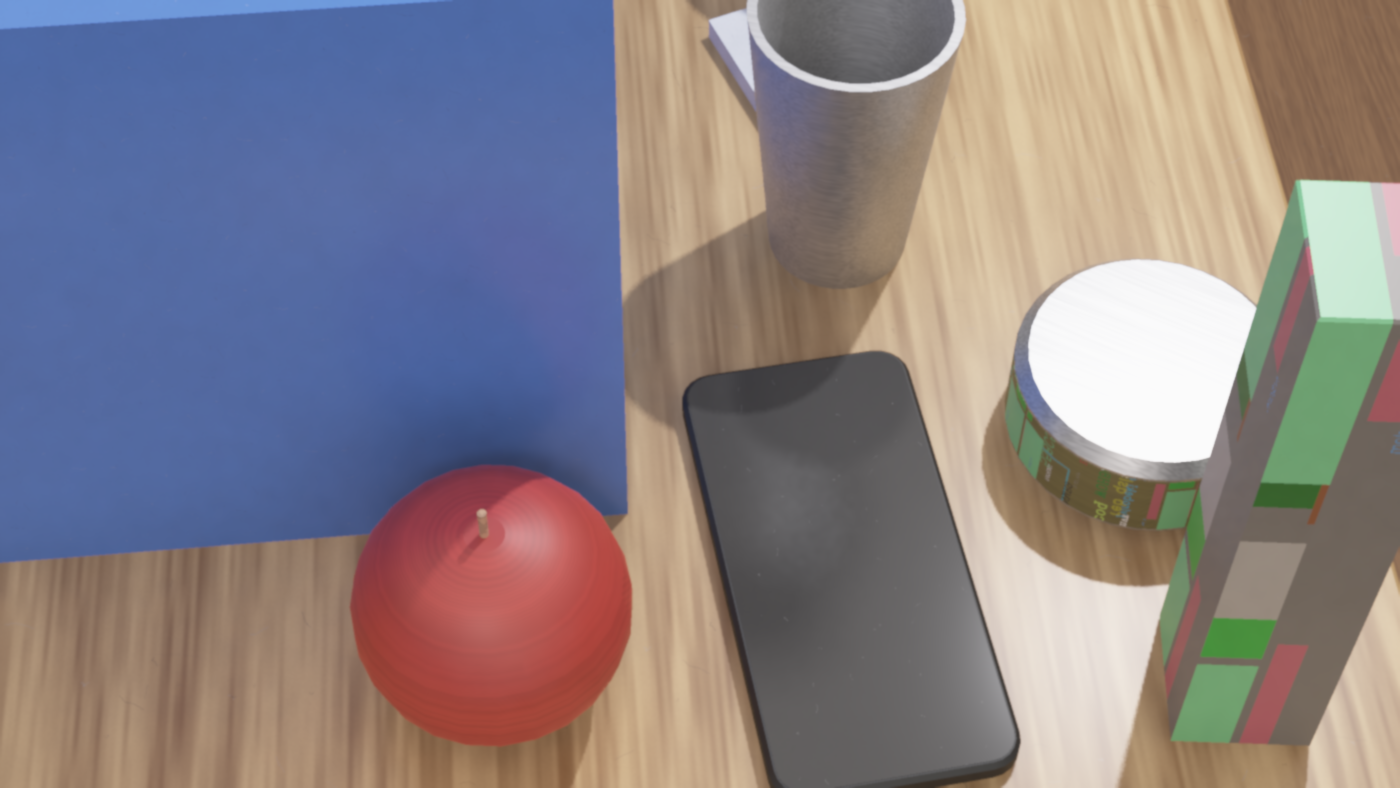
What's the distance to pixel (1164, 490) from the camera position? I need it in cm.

It's about 70.8 cm away.

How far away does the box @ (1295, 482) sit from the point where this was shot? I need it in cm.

The camera is 58.1 cm from the box @ (1295, 482).

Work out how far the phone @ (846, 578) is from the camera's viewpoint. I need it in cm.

About 71.0 cm from the camera.

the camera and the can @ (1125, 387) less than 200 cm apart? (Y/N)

Y

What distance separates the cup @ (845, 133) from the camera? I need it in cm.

Estimated at 71.4 cm.

